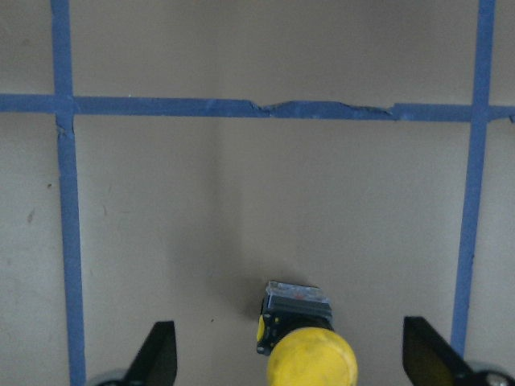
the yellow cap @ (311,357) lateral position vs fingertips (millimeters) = 11 right
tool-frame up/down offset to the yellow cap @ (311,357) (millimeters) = 12 down
